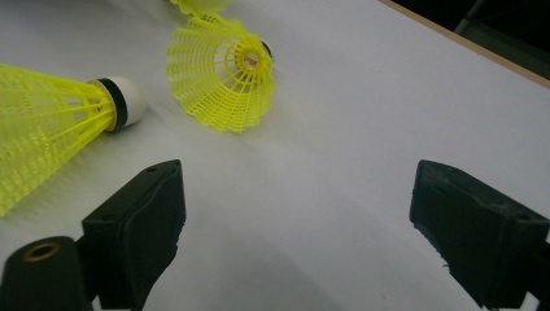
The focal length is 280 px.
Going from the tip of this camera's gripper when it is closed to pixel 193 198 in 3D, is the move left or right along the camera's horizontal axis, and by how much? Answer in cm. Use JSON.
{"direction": "left", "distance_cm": 4.8}

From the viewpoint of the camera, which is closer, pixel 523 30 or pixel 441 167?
pixel 441 167

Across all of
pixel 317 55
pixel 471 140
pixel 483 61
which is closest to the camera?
pixel 471 140

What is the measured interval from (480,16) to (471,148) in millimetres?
1589

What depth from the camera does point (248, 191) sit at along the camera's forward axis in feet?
0.48

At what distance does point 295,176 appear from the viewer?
0.525 ft

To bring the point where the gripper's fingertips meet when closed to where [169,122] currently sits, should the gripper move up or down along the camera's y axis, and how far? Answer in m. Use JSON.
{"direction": "up", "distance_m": 0.026}

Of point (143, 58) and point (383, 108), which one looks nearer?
point (143, 58)

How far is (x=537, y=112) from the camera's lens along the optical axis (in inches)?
11.00

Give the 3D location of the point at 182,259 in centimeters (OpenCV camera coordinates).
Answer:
(-3.9, 4.4, 11.8)

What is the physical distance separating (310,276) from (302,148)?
7.7 centimetres

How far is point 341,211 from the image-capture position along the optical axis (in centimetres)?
15.1

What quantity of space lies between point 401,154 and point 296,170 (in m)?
0.08

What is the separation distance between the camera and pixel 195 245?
0.403ft

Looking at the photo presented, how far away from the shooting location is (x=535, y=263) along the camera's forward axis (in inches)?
2.38

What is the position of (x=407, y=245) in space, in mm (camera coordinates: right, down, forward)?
(70, 47, 146)

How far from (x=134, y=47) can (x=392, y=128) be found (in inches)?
7.86

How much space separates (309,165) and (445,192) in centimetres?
9.3

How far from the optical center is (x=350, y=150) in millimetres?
183

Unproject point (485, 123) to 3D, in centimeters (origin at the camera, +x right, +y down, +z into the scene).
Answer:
(18.4, -2.7, 24.3)

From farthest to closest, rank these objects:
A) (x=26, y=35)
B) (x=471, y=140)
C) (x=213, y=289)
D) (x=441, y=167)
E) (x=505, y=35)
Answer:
(x=505, y=35) > (x=471, y=140) > (x=26, y=35) > (x=213, y=289) > (x=441, y=167)

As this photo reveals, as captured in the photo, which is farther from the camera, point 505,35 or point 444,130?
point 505,35

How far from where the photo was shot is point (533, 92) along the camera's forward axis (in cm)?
30.7

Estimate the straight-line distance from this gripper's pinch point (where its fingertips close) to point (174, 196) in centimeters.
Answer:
4.9

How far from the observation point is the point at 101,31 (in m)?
0.21

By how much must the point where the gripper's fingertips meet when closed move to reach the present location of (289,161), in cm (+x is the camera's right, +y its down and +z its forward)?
(0.0, -0.3, 5.4)

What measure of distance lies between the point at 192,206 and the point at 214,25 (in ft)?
0.33
